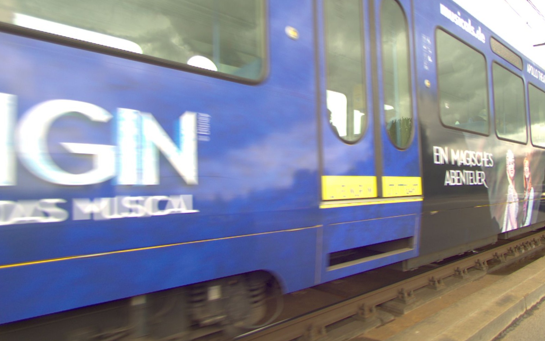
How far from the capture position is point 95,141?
1.66 meters

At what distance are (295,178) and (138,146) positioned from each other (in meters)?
1.05

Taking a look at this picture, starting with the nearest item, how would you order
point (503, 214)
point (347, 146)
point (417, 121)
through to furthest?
point (347, 146), point (417, 121), point (503, 214)

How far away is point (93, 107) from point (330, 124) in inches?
60.9

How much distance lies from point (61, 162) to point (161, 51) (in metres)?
0.69

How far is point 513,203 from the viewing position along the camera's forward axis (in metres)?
4.99

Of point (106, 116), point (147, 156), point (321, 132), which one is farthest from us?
point (321, 132)

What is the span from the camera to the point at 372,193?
286cm

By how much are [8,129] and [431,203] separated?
334 centimetres

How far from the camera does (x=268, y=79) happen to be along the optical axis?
90.0 inches

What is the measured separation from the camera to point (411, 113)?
130 inches

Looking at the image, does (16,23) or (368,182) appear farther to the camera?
(368,182)

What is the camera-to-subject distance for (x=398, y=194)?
10.2ft

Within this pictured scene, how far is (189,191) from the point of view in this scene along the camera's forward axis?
1837mm

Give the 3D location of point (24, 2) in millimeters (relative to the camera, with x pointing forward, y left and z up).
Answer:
(1481, 1016, 661)

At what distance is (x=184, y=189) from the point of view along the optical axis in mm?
1876

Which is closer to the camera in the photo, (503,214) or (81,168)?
(81,168)

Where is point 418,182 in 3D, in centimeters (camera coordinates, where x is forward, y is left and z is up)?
(327, -142, -11)

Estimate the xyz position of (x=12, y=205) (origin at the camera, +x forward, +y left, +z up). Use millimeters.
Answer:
(1440, 1040, -136)

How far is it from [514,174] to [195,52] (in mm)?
5191

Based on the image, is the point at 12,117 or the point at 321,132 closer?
the point at 12,117

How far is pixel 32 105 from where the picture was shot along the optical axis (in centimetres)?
151

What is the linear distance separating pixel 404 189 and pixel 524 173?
11.8 ft
